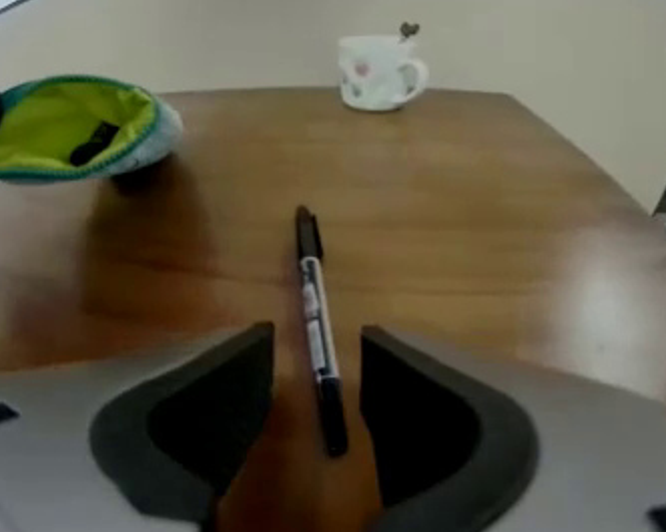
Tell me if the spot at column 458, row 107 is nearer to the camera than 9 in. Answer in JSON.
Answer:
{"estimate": false}
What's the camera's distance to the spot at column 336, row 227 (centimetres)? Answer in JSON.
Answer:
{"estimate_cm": 20.1}
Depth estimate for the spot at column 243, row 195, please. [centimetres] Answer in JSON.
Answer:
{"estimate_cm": 22.7}
